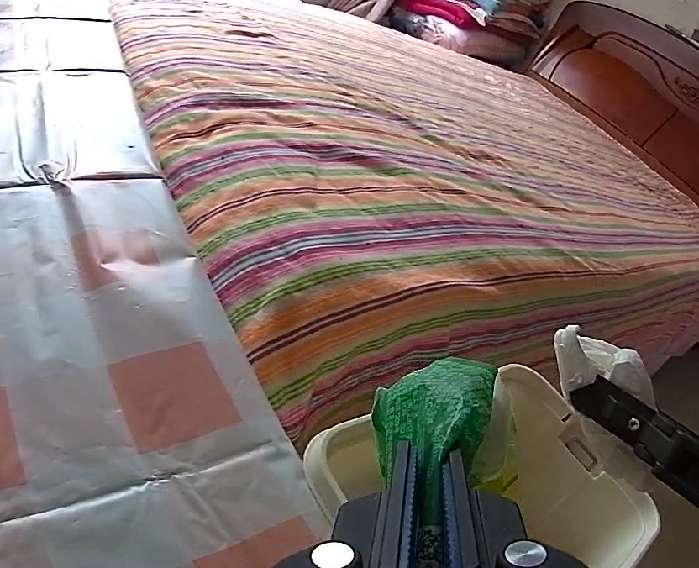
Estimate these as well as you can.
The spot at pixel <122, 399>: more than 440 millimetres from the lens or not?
nope
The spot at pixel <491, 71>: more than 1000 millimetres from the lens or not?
yep
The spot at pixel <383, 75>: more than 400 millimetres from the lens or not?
yep
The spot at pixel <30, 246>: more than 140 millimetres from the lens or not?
yep
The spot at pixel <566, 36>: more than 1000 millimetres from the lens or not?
yep
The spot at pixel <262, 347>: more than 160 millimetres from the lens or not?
yep
